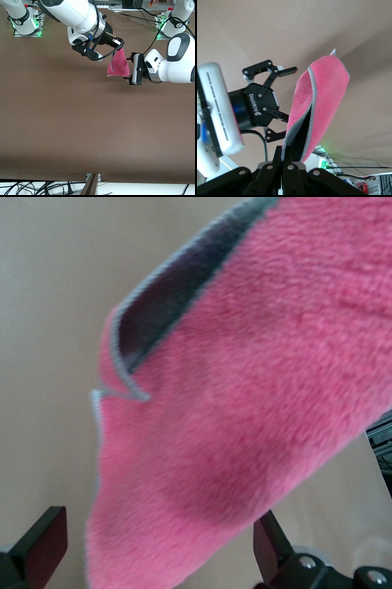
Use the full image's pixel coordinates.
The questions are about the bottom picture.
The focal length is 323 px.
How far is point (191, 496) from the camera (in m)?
0.14
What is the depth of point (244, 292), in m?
0.13
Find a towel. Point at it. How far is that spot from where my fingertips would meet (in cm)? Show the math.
Where the fingertips would meet: pixel (161, 515), depth ≈ 16.4 cm
Towel: pixel (261, 405), depth ≈ 12.2 cm
Forward = object depth − fingertip depth = 12.2 − 16.4 = -4.2 cm
Right of the fingertips ≈ 4.1 cm
Down from the fingertips ≈ -5.7 cm
Distance = √(forward² + right² + down²) = √((-4.2)² + 4.1² + (-5.7)²) = 8.2 cm
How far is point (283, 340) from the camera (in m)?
0.12
